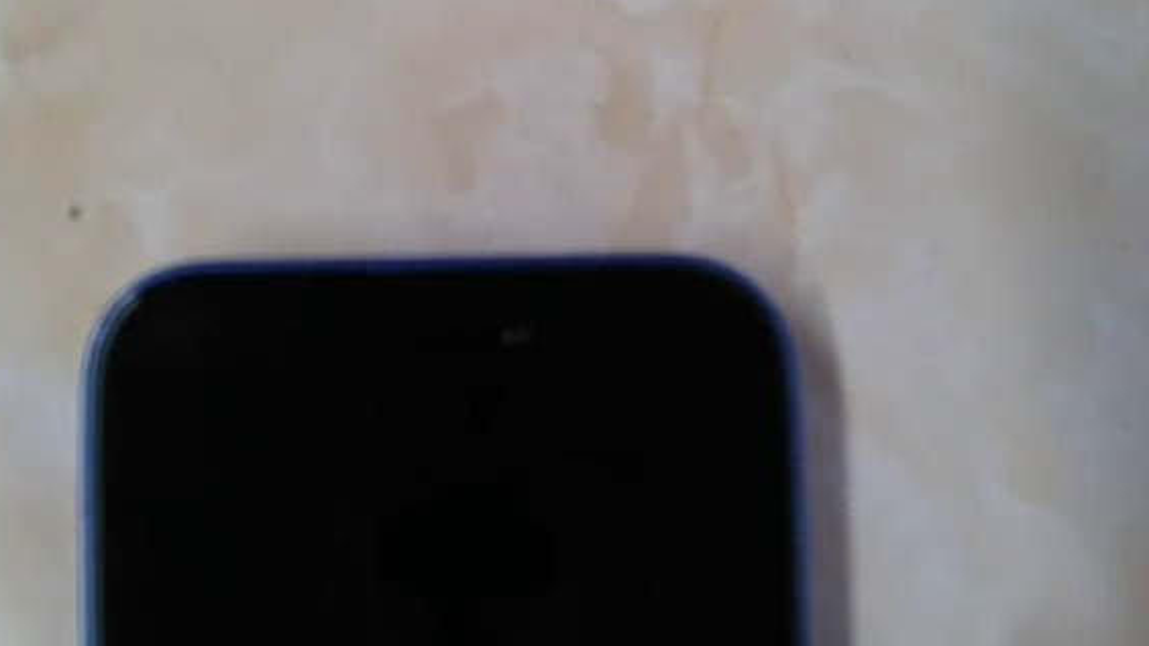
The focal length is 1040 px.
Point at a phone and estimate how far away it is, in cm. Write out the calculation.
Pixel: (381, 486)
Opposite edges: (84, 485), (797, 485)
Size in pixels = 797 - 84 = 713 px
Real size ~ 7.2 cm
Distance from the camera = focal length * real size / size in pixels = 1040 * 7.2 / 713 = 10.5 cm
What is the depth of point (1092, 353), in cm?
11.4
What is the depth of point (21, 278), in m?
0.110
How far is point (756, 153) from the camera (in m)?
0.117
